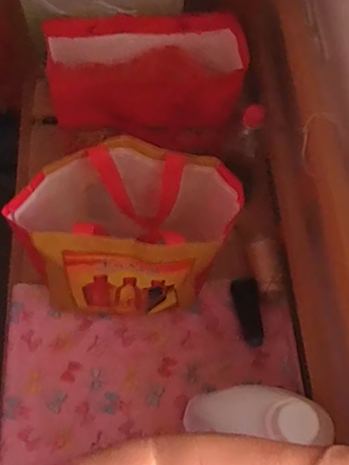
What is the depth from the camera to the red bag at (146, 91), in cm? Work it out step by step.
Edges: (45, 72), (247, 72)
True size across the line of sight ≈ 33.8 cm
Size in pixels = 247 - 45 = 202 px
Focal length ≈ 490 px
Distance = focal length * true size / size in pixels = 490 * 33.8 / 202 = 82.0 cm
